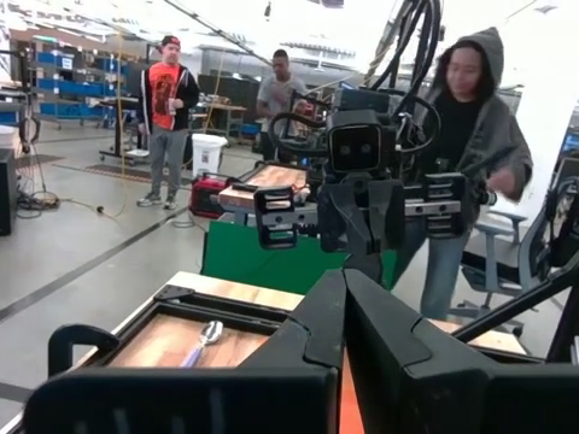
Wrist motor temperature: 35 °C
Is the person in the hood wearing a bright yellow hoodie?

No, the hoodie is grey.

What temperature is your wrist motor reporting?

My wrist motor is reporting 35 °C.

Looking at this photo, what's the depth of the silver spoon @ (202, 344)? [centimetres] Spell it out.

sixty-seven centimetres

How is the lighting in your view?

Bright, with washed-out areas near the top

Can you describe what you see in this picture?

I see a workshop-like indoor space with black robotic equipment over a wooden work surface and three people standing in the background.

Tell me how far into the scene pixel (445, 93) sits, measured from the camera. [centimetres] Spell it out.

one hundred forty-eight centimetres

